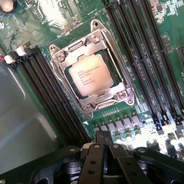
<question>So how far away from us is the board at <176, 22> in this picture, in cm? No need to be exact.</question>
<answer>14 cm</answer>
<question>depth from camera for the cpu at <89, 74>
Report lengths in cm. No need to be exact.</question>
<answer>17 cm</answer>
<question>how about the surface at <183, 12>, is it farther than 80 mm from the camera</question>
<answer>yes</answer>
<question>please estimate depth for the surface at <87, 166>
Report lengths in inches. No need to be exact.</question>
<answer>3 in</answer>
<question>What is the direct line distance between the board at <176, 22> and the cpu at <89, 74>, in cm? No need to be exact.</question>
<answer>10 cm</answer>
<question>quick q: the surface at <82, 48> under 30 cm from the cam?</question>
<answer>yes</answer>
